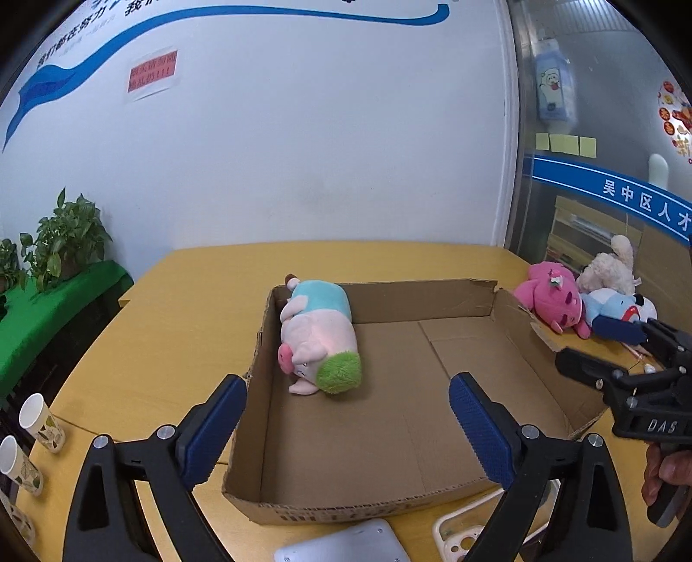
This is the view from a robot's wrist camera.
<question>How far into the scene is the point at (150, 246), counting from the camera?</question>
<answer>roughly 84.1 cm</answer>
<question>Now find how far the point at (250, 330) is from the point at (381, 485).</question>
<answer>roughly 34.0 cm</answer>
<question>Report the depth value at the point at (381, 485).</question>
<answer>roughly 22.4 cm</answer>
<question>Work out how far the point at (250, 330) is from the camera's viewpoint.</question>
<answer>roughly 45.6 cm</answer>
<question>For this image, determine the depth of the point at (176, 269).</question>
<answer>roughly 69.4 cm</answer>
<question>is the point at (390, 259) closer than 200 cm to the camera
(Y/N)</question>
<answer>Y</answer>
